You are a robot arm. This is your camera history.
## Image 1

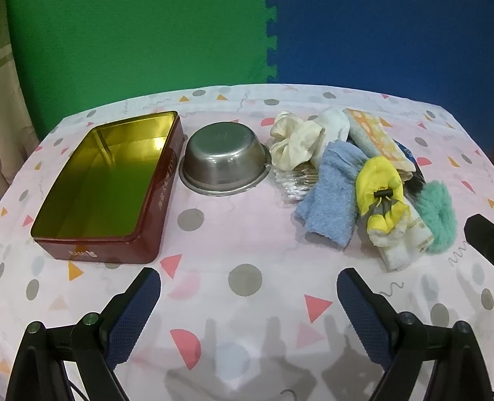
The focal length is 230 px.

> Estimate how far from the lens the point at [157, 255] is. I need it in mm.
229
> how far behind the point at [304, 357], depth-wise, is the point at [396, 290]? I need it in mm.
29
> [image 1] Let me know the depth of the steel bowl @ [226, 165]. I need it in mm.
272
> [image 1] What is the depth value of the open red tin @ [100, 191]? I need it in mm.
296
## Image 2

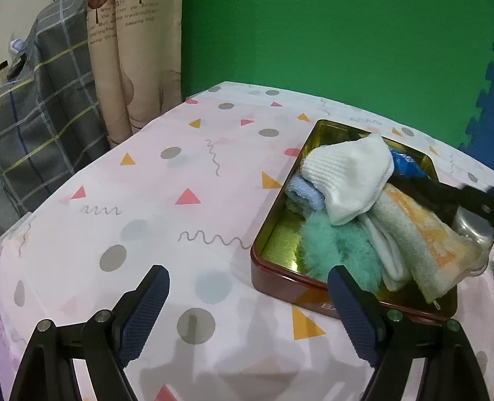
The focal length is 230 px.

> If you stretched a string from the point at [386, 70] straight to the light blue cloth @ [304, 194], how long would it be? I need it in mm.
389
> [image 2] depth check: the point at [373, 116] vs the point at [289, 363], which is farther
point at [373, 116]
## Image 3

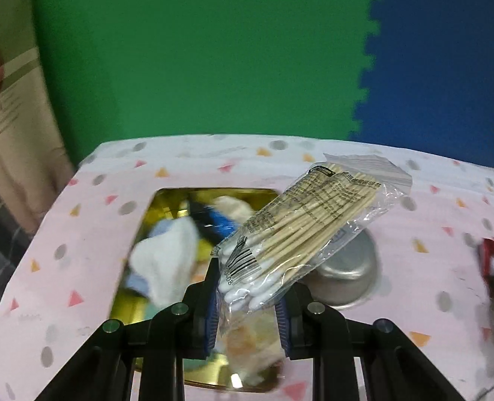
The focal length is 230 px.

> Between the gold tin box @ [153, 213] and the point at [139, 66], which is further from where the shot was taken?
point at [139, 66]
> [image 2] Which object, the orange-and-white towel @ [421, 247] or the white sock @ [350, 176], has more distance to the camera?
white sock
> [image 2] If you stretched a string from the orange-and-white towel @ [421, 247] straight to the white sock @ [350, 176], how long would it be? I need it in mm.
85
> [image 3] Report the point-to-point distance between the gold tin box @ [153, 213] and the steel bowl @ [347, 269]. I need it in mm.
249
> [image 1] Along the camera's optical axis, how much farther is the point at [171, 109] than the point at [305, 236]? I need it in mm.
200
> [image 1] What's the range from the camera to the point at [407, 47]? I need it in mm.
378
